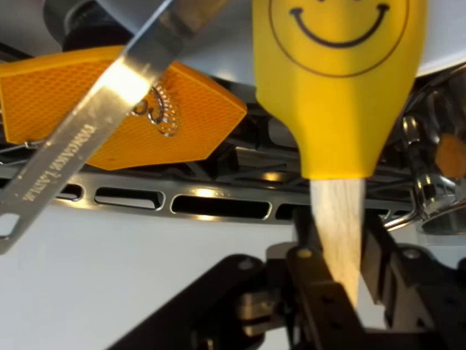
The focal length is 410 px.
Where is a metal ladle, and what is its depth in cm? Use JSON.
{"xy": [64, 149], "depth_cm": 15.6}
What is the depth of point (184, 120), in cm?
31.6
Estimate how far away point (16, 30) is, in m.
0.300
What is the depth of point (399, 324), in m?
0.105
